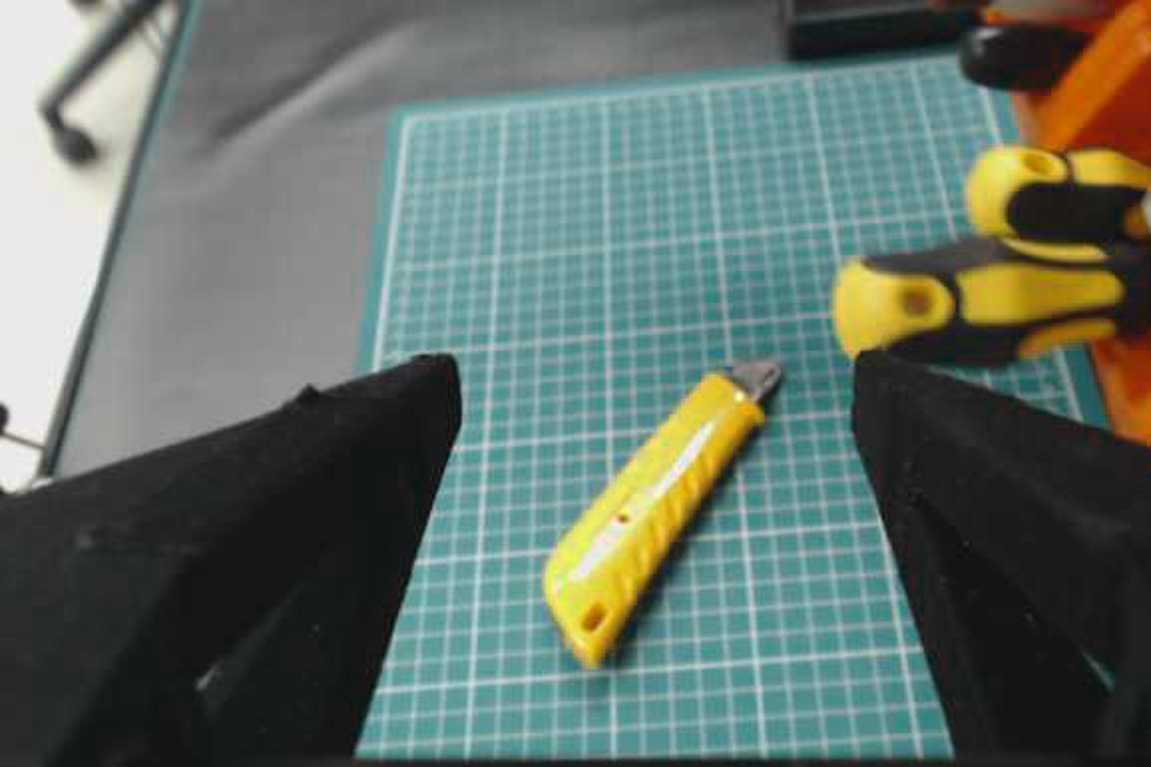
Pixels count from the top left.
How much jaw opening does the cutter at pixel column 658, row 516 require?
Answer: About 3.1 cm.
